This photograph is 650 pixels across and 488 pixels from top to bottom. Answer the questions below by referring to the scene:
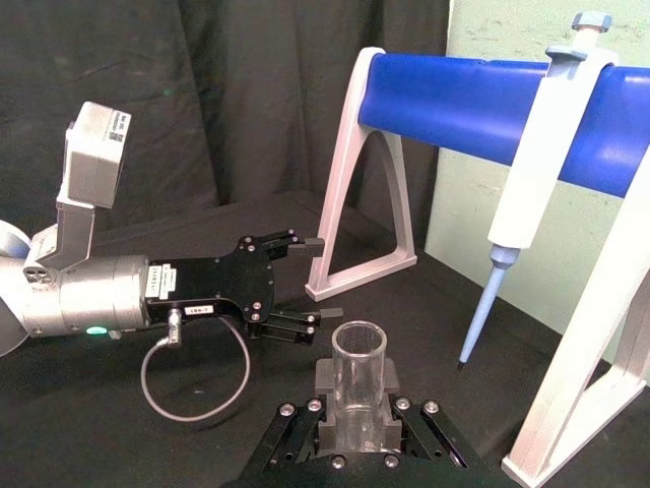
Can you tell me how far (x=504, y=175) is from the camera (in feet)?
2.622

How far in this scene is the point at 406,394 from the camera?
0.373 metres

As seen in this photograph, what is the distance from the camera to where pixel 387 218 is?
0.920 meters

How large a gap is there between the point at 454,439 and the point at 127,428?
1.036 ft

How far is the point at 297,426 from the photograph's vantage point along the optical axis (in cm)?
12.8

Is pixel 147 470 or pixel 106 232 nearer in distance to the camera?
pixel 147 470

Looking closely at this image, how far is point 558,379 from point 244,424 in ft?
0.805

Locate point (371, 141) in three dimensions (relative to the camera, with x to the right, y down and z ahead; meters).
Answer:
(0.103, -0.227, 0.881)

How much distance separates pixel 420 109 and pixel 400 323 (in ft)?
0.780

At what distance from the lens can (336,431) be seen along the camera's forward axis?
13.6 cm

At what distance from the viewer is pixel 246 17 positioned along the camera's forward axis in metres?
0.654

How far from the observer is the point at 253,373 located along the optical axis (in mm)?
392

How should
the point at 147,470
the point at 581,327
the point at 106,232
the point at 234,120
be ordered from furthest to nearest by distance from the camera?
the point at 234,120 > the point at 106,232 > the point at 147,470 > the point at 581,327

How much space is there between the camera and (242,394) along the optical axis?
0.370 meters

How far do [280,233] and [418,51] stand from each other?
23.08 inches

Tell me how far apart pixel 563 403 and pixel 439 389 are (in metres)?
0.133

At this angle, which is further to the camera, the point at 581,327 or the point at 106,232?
the point at 106,232

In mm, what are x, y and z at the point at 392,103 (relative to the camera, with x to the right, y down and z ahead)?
(65, -135, 380)

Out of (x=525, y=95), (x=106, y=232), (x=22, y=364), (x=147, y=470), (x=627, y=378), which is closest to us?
(x=525, y=95)

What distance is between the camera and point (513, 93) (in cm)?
28.1

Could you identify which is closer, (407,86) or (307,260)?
(407,86)

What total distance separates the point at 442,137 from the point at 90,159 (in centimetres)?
26.1

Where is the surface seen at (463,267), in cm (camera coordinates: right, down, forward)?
(33.8, 5.6, 96.9)
